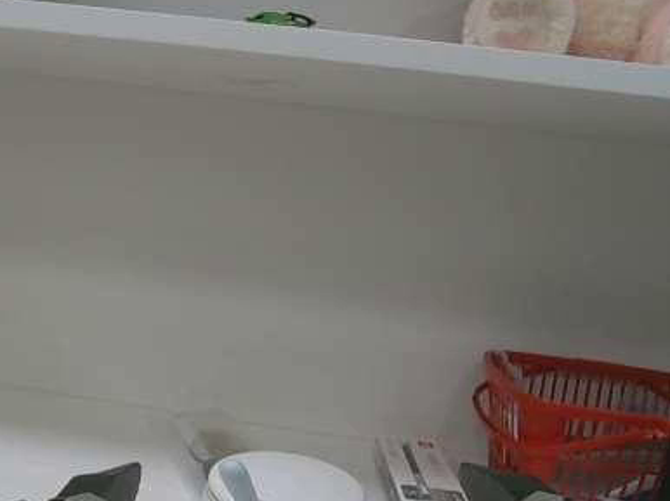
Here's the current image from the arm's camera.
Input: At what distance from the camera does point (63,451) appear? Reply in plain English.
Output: The depth at point (63,451) is 22.1 in.
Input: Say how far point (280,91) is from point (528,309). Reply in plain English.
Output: Point (528,309) lies at a distance from point (280,91) of about 12.6 in.
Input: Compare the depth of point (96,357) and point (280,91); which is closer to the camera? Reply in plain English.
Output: Between point (96,357) and point (280,91), the one more in the foreground is point (280,91).
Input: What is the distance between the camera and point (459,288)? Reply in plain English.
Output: The estimated depth of point (459,288) from the camera is 27.0 in.
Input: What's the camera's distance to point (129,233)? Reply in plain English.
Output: Point (129,233) has a depth from the camera of 26.8 in.
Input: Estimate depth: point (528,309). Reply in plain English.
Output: The depth of point (528,309) is 27.1 in.
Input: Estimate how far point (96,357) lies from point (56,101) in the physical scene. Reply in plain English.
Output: Point (56,101) and point (96,357) are 10.4 in apart.
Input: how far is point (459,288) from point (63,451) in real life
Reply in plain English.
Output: The distance of point (63,451) from point (459,288) is about 15.8 in.
